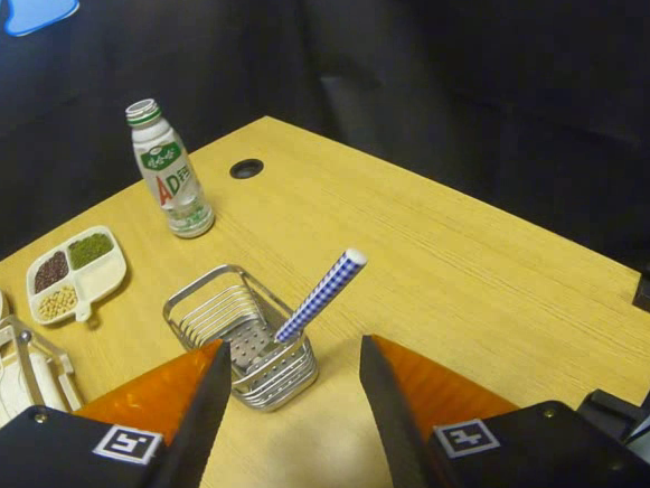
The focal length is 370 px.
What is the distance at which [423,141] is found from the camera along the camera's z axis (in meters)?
0.846

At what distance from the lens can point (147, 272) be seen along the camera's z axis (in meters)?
0.424

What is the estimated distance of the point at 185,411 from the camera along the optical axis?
0.308 feet

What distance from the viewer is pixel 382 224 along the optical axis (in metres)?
0.443

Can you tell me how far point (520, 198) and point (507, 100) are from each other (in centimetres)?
27.2

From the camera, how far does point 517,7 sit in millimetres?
470

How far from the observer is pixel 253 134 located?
709 mm

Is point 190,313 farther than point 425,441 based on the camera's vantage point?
Yes

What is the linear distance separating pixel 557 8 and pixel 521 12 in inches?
3.08

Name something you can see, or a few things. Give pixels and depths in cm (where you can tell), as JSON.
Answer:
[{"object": "bottle", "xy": [170, 169], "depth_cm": 38.6}, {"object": "wire basket", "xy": [242, 335]}, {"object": "table", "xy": [463, 275], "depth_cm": 35.9}]

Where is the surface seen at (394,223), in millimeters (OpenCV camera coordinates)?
(85, -28, 441)

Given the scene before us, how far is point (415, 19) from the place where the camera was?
622mm

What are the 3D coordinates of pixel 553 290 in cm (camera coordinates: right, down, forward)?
(22.9, 6.1, 31.7)

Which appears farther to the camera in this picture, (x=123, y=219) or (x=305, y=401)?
(x=123, y=219)

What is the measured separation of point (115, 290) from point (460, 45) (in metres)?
0.790

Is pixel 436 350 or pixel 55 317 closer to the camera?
pixel 436 350

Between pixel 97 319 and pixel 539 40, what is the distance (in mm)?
870

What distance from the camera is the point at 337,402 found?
27.6 cm
